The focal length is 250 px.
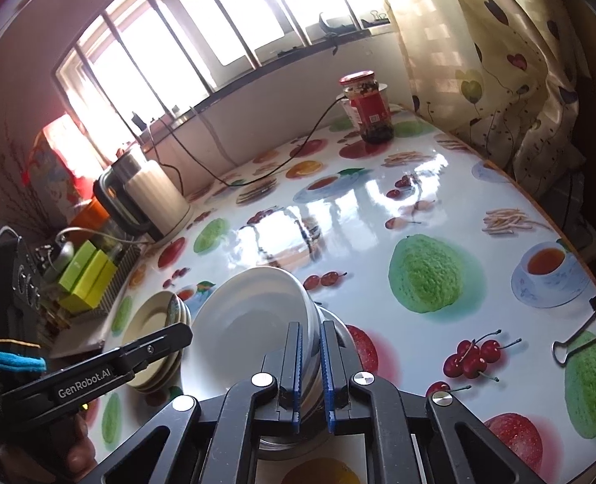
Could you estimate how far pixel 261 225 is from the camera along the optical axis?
0.396 meters

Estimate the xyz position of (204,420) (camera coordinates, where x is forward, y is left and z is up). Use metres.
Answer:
(0.057, 0.028, -0.052)

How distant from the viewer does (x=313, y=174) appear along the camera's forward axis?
447mm

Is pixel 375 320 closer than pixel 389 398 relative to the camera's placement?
No

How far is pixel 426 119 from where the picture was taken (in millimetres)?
447

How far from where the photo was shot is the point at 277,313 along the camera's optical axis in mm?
144

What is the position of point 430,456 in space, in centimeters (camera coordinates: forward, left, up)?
(4.4, -3.7, -5.9)

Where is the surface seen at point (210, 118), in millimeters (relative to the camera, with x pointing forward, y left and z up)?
(607, 240, 343)

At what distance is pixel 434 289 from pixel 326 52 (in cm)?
59.8

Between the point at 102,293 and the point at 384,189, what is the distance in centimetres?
68.5

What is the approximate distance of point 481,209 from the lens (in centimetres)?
22.5

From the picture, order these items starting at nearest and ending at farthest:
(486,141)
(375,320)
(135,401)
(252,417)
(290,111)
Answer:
(252,417)
(375,320)
(135,401)
(486,141)
(290,111)

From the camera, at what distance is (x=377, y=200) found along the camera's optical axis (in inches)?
12.42

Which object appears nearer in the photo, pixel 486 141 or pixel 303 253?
pixel 303 253

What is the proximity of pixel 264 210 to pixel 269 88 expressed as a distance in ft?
1.216

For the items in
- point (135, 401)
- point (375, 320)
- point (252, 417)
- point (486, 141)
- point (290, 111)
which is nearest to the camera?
point (252, 417)

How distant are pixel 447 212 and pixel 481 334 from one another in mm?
146

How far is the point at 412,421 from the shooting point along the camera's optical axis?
2.16 inches

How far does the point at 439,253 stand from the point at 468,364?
0.113 metres

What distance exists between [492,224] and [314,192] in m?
0.266

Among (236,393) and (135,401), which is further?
(135,401)

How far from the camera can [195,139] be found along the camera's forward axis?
643mm

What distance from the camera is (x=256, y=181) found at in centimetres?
54.6
